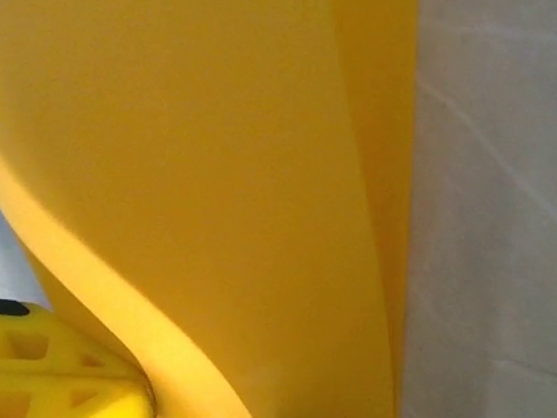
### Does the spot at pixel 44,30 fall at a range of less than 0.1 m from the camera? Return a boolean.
true

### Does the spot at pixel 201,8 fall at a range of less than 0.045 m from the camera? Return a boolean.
false

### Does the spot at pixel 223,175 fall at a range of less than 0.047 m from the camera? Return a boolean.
false

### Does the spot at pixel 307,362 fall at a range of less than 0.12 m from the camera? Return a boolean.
true

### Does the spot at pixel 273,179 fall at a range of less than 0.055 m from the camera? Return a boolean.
false

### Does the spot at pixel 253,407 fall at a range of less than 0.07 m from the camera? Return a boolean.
false

